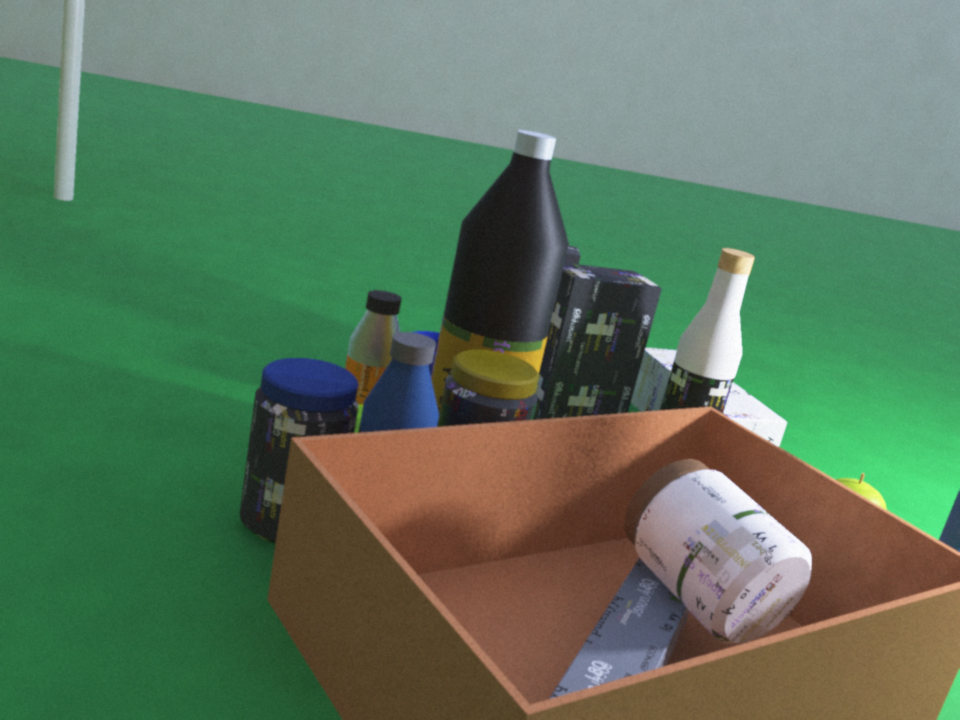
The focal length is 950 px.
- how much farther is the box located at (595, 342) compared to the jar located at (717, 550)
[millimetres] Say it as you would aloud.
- Three hundred forty-three millimetres
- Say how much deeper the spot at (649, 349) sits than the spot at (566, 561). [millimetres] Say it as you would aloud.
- Three hundred sixty-six millimetres
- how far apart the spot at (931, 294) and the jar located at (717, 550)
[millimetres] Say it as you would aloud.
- One thousand nine hundred millimetres
